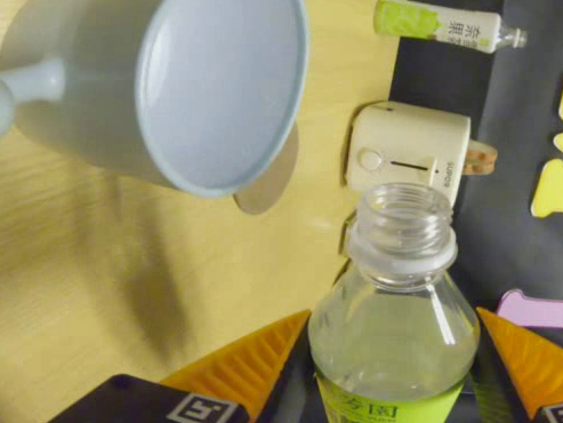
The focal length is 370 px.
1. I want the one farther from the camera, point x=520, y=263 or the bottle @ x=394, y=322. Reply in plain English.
Point x=520, y=263 is further.
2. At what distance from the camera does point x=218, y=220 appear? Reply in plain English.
Estimated at 26.1 cm.
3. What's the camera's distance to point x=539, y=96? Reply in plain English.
It's 52.3 cm away.
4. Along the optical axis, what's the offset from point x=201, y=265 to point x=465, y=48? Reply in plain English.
It's 29.2 cm deeper.
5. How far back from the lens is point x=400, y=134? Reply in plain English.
About 43.4 cm from the camera.
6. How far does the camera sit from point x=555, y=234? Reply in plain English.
Estimated at 62.2 cm.
